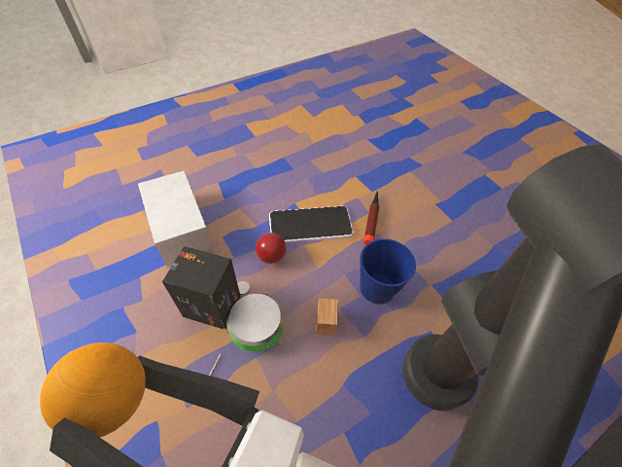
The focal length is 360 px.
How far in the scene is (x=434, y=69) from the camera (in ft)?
3.47

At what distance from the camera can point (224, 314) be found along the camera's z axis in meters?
0.54

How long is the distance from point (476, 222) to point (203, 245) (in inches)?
20.64

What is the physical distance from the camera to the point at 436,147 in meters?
0.85

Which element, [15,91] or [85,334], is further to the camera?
[15,91]

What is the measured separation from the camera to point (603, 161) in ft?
0.76

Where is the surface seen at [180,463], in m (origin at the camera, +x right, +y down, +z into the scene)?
(-0.166, 0.291, 0.457)

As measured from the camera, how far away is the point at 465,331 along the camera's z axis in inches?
14.53

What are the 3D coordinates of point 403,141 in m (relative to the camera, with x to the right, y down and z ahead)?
(0.220, -0.218, 0.855)

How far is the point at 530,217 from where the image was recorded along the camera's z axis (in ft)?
0.83

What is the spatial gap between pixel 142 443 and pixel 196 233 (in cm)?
30.1

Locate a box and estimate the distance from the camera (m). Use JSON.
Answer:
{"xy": [174, 216], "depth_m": 0.602}

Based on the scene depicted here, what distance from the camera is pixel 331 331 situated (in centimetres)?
55.2

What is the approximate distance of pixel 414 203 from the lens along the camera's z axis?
738mm

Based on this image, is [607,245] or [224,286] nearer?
[607,245]

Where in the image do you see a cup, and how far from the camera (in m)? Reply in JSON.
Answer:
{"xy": [385, 269], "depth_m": 0.618}

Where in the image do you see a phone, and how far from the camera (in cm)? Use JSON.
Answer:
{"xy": [311, 224], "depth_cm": 68.5}

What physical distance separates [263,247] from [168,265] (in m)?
0.17

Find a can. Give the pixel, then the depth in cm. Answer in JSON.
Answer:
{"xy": [255, 322], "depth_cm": 53.6}

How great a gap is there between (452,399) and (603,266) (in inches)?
13.44

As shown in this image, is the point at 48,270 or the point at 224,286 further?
the point at 48,270
